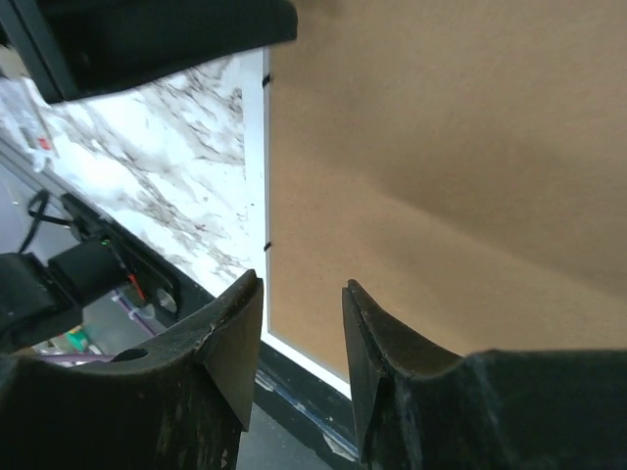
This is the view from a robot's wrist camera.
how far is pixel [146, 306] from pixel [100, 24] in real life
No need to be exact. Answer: About 41 cm
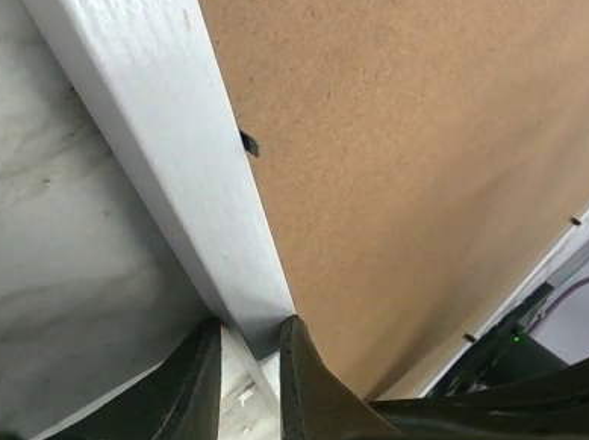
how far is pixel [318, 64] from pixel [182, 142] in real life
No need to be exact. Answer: About 4 cm
